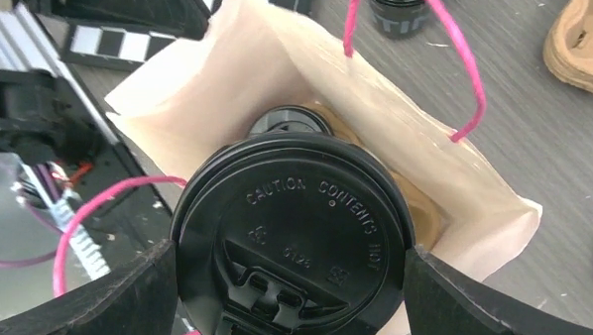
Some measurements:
What depth does the camera see the lidded black takeout coffee cup at (291, 246) at? No need to be exact. 6 in
How far from the lidded black takeout coffee cup at (291, 246) is the spot at (372, 36)? No need to be exact. 17 in
Between the spot at (340, 146) and the spot at (164, 19), how much farther out is the latter? No need to be exact. 4 in
What is the depth value of the spot at (18, 175)? No need to be exact. 23 in
Report the depth value at the spot at (273, 302). No need to be exact. 6 in
Find the depth of the spot at (416, 80). No need to be exact. 20 in
Can you see whether the spot at (372, 36) or the spot at (312, 149) is farther from the camera? the spot at (372, 36)
what's the real distance the spot at (416, 80) to the spot at (18, 175)
No need to be exact. 21 in
